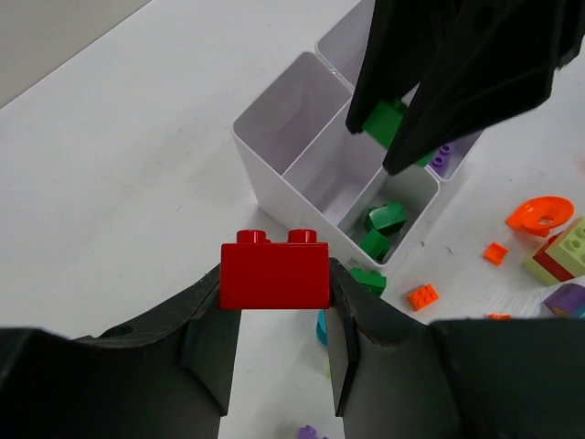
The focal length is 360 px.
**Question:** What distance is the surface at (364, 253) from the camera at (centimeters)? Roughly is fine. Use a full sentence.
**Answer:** The surface at (364, 253) has a depth from the camera of 27 cm.

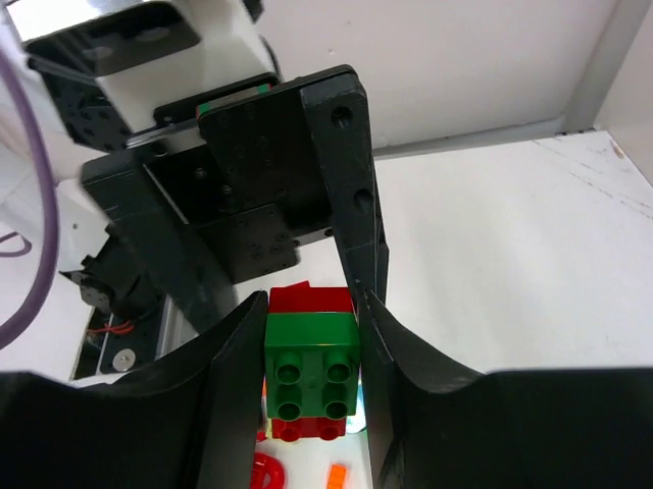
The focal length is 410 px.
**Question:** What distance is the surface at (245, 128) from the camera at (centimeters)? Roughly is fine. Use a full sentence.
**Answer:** The surface at (245, 128) has a depth from the camera of 15 cm.

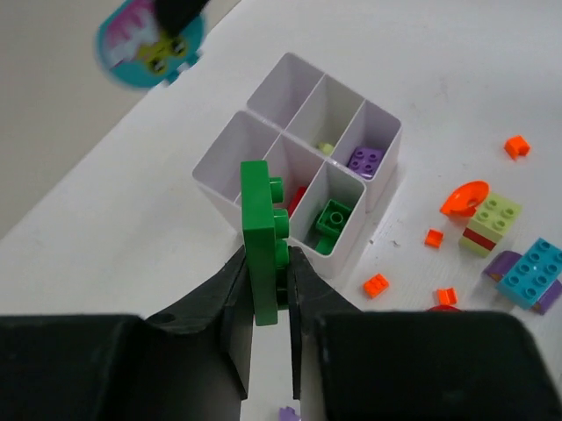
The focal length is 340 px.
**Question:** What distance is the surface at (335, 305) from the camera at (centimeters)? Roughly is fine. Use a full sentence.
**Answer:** The surface at (335, 305) has a depth from the camera of 8 cm.

